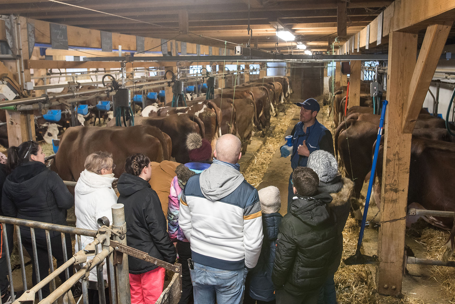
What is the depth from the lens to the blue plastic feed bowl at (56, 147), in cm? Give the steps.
Edge pixels: (55, 139), (55, 153)
Real size across the line of sight ≈ 23.7 cm
Size in pixels = 153 - 139 = 14 px
Focal length ≈ 360 px
Distance = focal length · real size / size in pixels = 360 · 23.7 / 14 = 609.4 cm
